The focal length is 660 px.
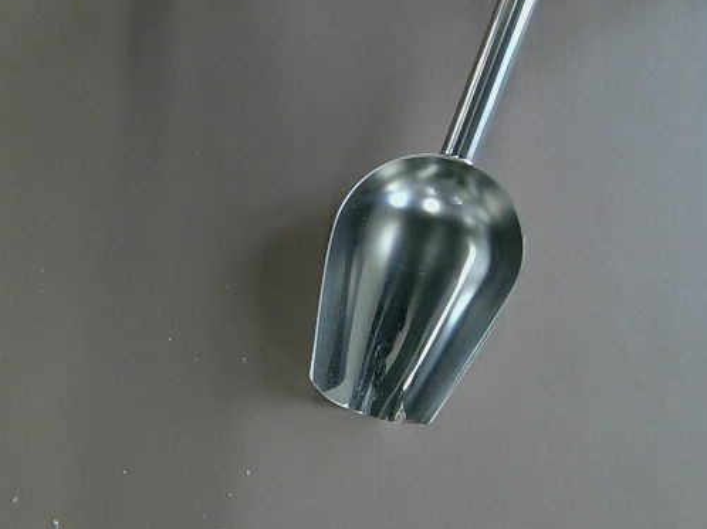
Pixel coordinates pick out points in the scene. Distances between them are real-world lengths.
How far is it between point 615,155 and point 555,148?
33 millimetres

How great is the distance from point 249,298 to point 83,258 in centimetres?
9.7

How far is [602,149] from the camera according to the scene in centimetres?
37.4

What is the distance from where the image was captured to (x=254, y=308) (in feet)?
1.203

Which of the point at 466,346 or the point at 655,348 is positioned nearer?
the point at 466,346

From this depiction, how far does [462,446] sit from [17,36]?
343mm

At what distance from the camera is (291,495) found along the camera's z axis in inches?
14.37

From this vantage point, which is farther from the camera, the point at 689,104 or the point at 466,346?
the point at 689,104

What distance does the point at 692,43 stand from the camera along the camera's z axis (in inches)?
14.85

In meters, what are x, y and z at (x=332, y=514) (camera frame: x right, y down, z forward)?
(-0.012, 0.140, 0.365)

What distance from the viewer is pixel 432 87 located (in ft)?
1.222

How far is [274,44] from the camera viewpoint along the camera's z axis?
1.216 feet

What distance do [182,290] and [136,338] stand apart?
0.037 m

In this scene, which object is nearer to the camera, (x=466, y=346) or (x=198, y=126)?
(x=466, y=346)

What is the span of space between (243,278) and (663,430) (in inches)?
9.76

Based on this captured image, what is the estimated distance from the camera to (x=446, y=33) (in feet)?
1.225

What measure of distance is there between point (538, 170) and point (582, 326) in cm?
9.0

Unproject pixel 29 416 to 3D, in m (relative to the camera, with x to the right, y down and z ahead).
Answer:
(-0.184, 0.086, 0.362)

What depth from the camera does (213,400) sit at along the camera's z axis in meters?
0.365

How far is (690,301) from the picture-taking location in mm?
374

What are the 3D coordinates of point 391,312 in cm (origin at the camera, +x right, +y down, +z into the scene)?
(2.0, 2.6, 34.9)
